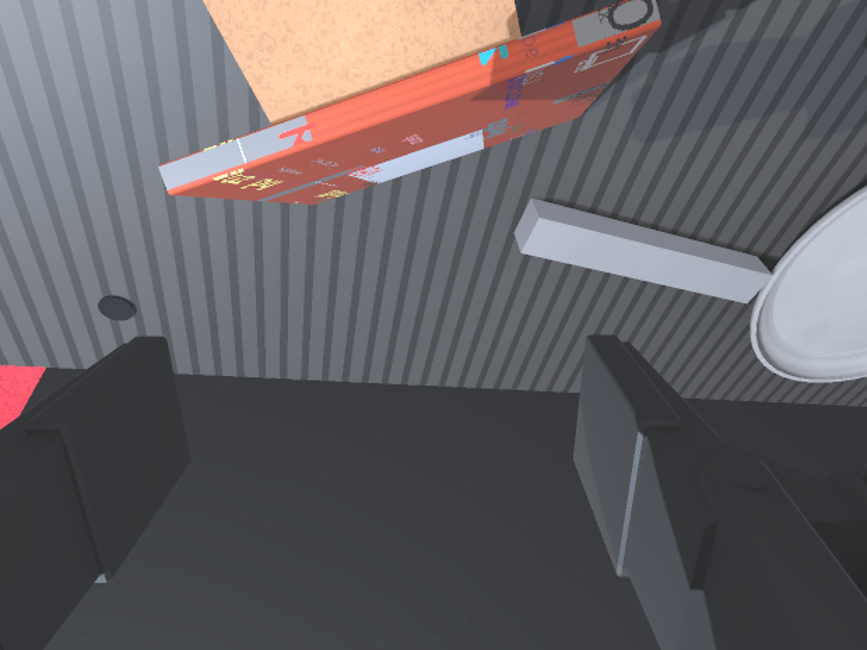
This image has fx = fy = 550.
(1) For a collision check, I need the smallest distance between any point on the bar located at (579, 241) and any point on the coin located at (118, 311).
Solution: 9 inches
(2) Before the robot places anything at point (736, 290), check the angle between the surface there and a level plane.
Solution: 0 deg
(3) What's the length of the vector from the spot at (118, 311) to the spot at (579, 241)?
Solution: 11 inches
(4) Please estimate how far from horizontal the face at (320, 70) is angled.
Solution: 0 deg
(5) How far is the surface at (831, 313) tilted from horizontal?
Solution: 0 deg
